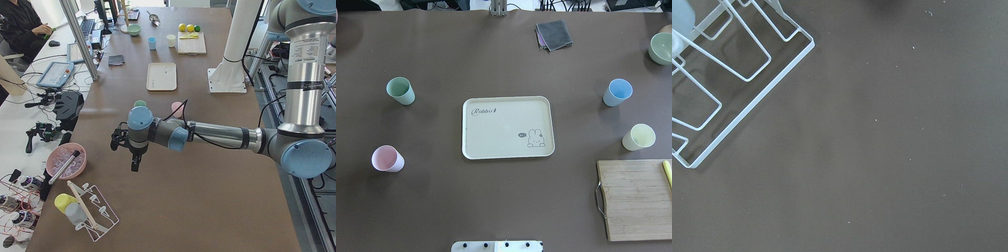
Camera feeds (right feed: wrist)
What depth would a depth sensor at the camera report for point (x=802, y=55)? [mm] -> 409 millimetres
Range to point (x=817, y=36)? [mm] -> 415 millimetres
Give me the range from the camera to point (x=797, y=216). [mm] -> 370 millimetres
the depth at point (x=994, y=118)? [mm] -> 381 millimetres
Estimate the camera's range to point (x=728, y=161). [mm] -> 388 millimetres
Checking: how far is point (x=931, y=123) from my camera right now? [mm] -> 384 millimetres
